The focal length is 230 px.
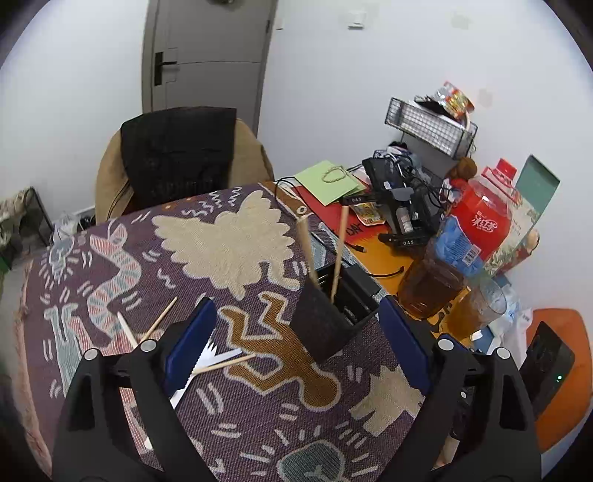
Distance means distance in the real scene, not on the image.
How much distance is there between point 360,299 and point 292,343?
0.12 meters

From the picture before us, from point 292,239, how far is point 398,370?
301 mm

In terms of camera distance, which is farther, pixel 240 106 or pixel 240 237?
pixel 240 106

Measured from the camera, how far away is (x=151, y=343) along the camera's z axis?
69 mm

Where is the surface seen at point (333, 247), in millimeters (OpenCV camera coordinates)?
(70, 19, 433)

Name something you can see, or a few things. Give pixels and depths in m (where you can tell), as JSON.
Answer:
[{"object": "green bag", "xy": [328, 182], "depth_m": 0.589}, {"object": "chair", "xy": [250, 155], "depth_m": 0.566}, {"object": "white plastic fork", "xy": [208, 362], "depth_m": 0.244}, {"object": "black slotted utensil holder", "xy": [326, 319], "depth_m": 0.223}, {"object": "wire rack", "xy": [430, 122]}, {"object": "big red-labelled tea bottle", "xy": [471, 237], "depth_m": 0.230}]

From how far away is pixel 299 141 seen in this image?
1294mm

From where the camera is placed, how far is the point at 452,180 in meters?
0.54

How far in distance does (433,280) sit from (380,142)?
717mm

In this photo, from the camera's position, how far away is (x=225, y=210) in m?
0.46

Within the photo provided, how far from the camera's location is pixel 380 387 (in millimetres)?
254

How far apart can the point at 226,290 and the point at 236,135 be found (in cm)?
40.8

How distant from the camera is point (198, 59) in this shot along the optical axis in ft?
3.43

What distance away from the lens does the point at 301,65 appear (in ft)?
3.43

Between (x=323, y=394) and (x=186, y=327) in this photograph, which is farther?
(x=323, y=394)

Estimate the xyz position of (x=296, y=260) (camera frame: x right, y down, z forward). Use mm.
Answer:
(1, 40, 402)

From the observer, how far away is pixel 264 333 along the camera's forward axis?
295 millimetres

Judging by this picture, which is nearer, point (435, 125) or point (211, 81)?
point (435, 125)
